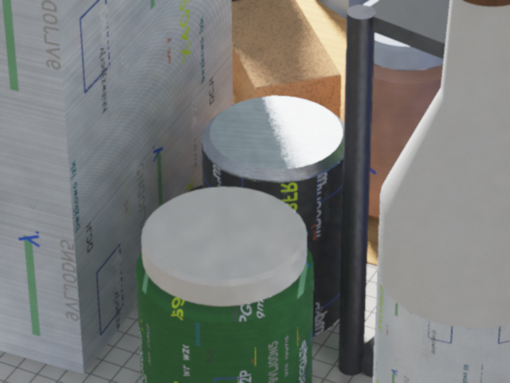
[request] So how far away from us is the box @ (280, 55) in this picture?
[reply] 1178 millimeters
[request] Depth to point (35, 127), please.
[reply] 914 millimeters
[request] So how far away from us is point (349, 333) in this picture?
[reply] 975 millimeters
[request] Guess how far the jar @ (225, 290) is from the lens.
[reply] 872 millimeters
[request] Does point (83, 310) lie beyond 670 millimeters of the camera? Reply YES or NO.
[reply] YES
